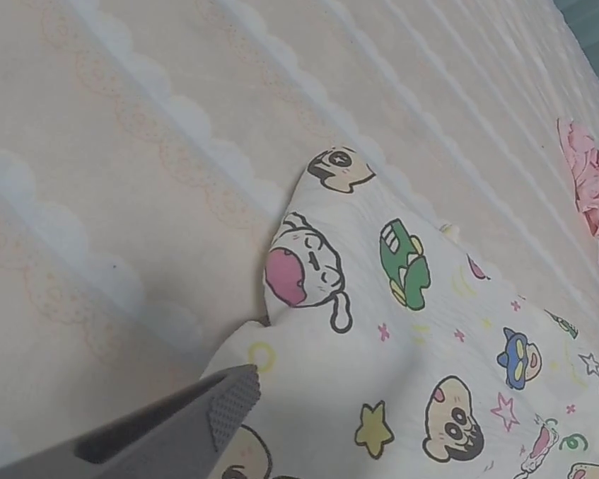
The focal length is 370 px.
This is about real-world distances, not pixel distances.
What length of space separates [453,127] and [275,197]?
193 millimetres

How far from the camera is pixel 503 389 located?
19.3 centimetres

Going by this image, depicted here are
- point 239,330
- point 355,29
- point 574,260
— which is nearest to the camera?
point 239,330

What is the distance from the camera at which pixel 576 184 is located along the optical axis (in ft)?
1.433

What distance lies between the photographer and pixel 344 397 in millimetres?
135

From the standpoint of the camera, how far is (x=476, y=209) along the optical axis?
0.282 m

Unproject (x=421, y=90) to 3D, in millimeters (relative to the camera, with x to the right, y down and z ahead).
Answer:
(98, -125, 280)

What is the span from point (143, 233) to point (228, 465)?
3.71 inches

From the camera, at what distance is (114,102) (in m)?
0.160

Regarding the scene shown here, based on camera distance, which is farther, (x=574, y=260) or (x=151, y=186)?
(x=574, y=260)

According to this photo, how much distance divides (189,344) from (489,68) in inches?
16.43

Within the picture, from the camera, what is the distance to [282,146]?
20.2 centimetres

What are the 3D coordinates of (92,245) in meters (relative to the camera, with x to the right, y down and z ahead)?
(-0.083, 0.004, 0.147)

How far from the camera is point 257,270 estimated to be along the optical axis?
180mm

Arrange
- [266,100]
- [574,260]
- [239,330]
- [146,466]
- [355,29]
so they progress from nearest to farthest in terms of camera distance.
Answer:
[146,466], [239,330], [266,100], [355,29], [574,260]

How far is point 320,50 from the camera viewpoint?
0.757ft

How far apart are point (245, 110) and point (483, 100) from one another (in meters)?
0.274

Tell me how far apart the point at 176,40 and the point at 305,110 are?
8.2cm

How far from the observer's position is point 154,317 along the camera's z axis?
15.3 cm

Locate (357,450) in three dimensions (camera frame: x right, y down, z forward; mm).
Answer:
(17, 79, 129)

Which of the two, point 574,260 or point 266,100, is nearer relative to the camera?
point 266,100

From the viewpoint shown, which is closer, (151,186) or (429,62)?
(151,186)

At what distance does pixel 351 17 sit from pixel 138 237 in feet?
0.725
